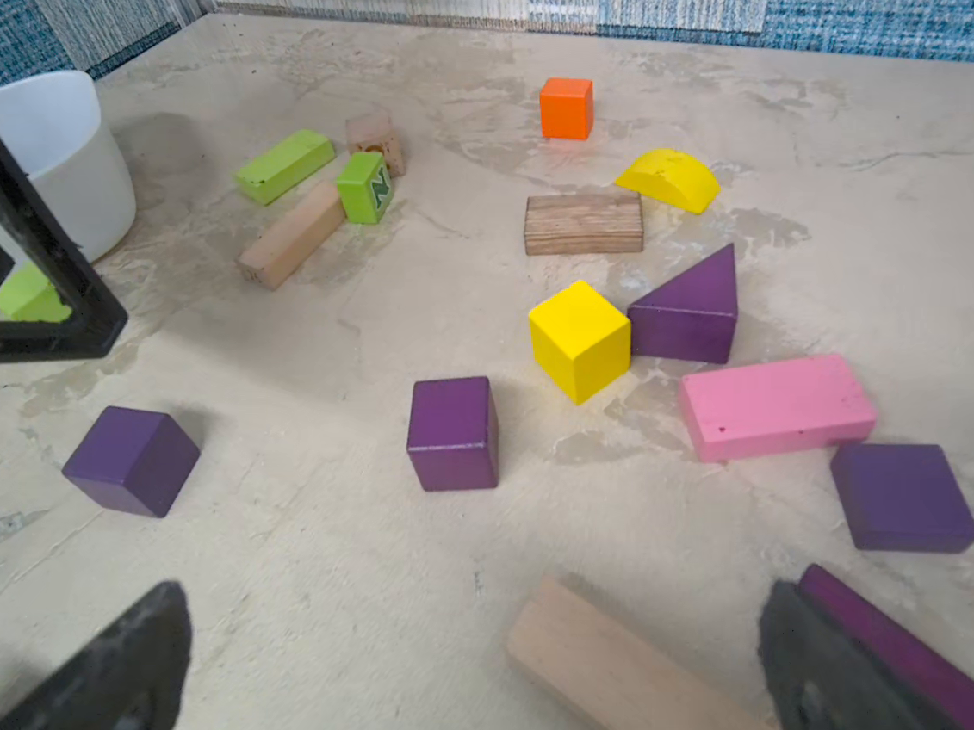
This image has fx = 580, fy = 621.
If a text caption were centered exactly between the pink bar at (788, 405) and the purple bar at (971, 695), on which side of the caption would the purple bar at (971, 695) be: left or right?
A: right B: left
A: right
Would moving the gripper leftward in the image take it from the yellow cube at (581, 330) toward the pink bar at (788, 405)?
A: no B: yes
A: no
Suppose the image is mirrored top-to-bottom; is the plain wooden bar at (667, 720) then positioned higher in it than the yellow cube at (581, 330)?
A: yes B: no
A: yes
In image coordinates where y increases downward, which object has the smaller y value: the plain wooden bar at (667, 720) or the pink bar at (788, 405)?
A: the pink bar B: the plain wooden bar
A: the pink bar
In a selfie-style mirrored version of this photo, is the purple bar at (971, 695) on the left side?
A: yes B: no
A: yes
For the yellow cube at (581, 330) and the purple bar at (971, 695) to be equally far from the camera by moving only the yellow cube at (581, 330), should the yellow cube at (581, 330) go toward the camera or away from the camera?
A: toward the camera B: away from the camera
A: toward the camera
